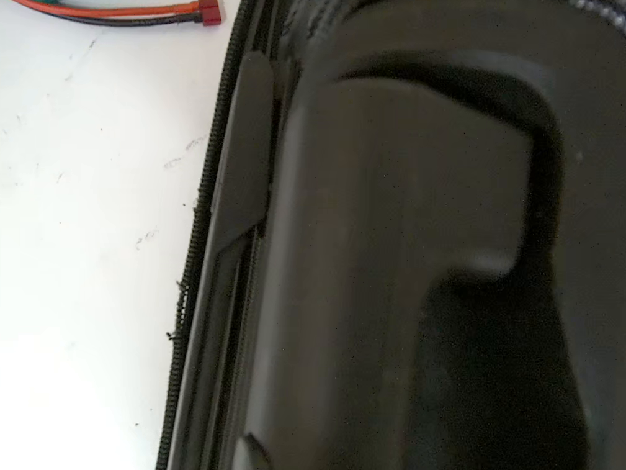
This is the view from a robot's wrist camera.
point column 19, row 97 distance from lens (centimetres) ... 22.1
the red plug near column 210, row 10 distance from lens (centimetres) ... 25.2
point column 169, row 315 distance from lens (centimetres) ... 23.8
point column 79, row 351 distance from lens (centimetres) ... 22.1
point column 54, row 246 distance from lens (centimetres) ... 22.1
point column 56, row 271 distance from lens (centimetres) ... 22.1
